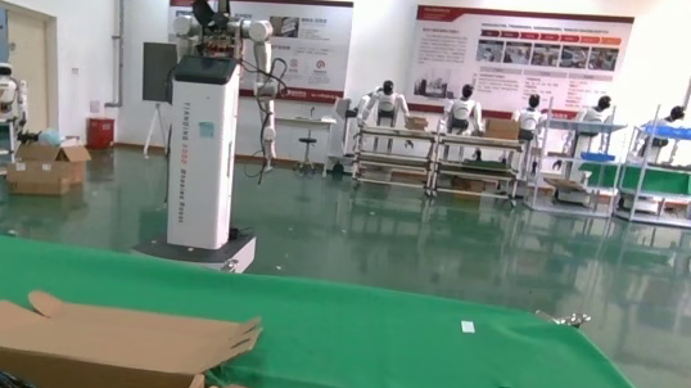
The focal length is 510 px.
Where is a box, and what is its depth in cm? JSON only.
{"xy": [44, 171], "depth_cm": 481.8}
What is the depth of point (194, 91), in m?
2.42
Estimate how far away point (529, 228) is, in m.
4.82
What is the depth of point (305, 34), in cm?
640.9
